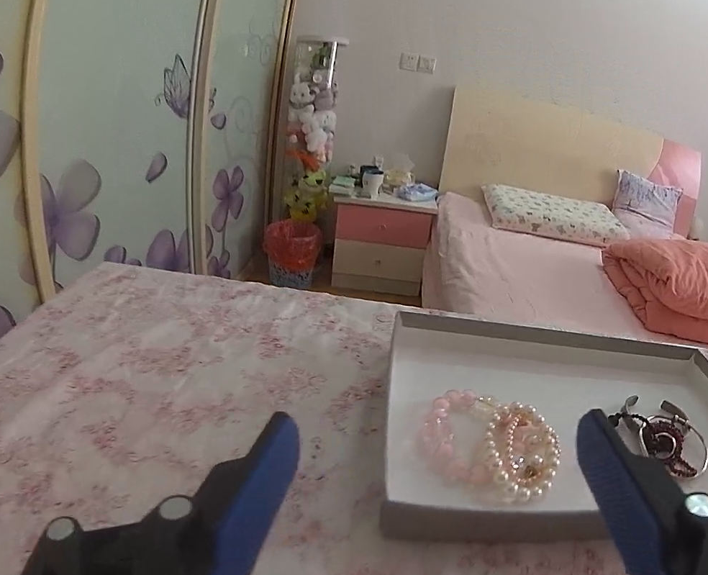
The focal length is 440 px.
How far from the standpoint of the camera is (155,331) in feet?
1.26

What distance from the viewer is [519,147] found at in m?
2.01

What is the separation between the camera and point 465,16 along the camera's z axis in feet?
6.08

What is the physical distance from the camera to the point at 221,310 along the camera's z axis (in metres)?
0.43

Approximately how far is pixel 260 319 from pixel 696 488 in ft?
1.33

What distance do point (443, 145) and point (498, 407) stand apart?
79.76 inches

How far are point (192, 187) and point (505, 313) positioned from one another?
1115 mm

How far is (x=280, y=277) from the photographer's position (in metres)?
2.02

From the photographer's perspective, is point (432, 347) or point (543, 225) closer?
point (432, 347)

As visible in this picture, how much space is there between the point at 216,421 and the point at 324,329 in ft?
0.49

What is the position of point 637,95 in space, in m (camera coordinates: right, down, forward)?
(1.457, -1.070, 1.851)

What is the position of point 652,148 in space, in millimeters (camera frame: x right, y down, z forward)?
(1559, -780, 1891)

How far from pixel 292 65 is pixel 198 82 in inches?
33.20

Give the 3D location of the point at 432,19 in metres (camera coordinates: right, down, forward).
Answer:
(0.328, -1.332, 1.883)

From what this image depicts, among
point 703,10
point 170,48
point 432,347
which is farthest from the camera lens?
point 703,10

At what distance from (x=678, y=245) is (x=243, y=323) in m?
1.42

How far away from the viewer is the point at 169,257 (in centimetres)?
140.5

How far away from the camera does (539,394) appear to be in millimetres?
338

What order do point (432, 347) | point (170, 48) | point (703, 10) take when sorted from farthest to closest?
1. point (703, 10)
2. point (170, 48)
3. point (432, 347)

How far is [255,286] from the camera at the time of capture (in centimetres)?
48.4

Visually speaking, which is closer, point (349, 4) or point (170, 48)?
point (170, 48)

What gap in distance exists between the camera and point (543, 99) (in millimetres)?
1962
